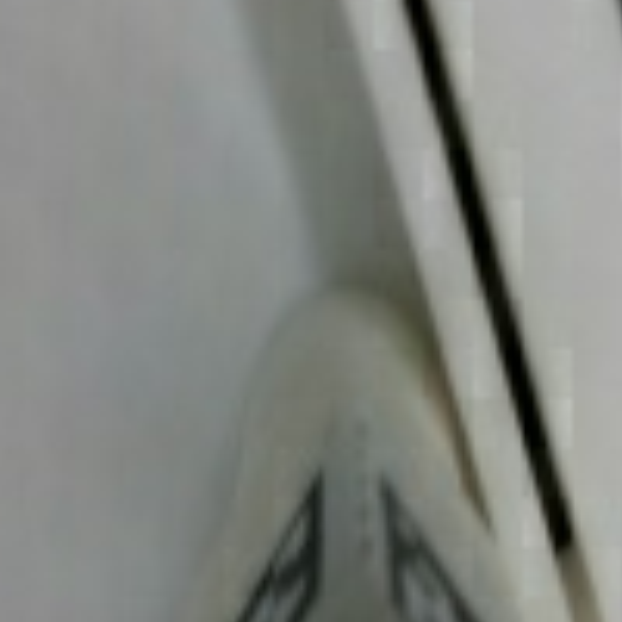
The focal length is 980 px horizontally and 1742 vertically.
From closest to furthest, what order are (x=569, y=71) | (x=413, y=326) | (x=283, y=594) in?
1. (x=283, y=594)
2. (x=569, y=71)
3. (x=413, y=326)

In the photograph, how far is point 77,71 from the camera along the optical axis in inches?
5.83

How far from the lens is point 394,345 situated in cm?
13.7

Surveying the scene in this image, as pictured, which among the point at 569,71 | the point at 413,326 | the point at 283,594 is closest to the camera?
the point at 283,594

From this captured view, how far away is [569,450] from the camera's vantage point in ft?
0.41

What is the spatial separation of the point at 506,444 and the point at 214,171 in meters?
0.05

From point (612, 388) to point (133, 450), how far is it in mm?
74

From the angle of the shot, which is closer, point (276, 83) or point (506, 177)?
point (506, 177)

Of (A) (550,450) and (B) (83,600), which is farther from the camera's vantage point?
(B) (83,600)

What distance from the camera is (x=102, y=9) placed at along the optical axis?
0.15m

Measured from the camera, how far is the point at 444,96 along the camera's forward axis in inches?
4.91

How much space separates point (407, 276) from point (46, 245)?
0.05 meters

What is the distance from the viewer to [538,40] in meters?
0.12

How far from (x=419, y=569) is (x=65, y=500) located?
0.08 metres

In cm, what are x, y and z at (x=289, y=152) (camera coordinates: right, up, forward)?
(-0.3, 1.3, 14.9)

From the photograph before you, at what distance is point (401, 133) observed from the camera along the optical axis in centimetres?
12.2

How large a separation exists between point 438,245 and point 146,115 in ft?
0.16

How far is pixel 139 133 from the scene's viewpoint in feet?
0.49

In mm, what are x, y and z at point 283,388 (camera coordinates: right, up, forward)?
(-4, -6, 138)

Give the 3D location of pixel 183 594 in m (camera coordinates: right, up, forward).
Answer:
(-0.020, -0.026, 0.159)

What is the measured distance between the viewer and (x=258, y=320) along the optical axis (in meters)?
0.15
